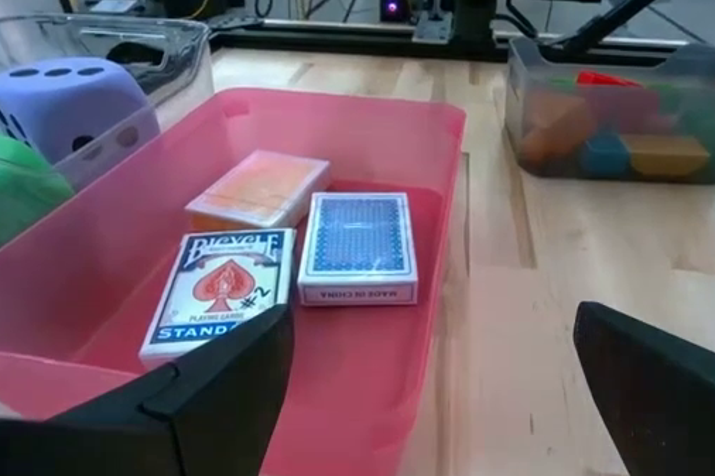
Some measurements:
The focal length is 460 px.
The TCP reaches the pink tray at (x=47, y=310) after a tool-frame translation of 17.3 cm to the left, 4.6 cm down and 8.9 cm forward.
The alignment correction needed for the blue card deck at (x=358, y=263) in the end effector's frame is 3.3 cm to the left and 4.5 cm down.
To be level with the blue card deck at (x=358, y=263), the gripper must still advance 14.4 cm.
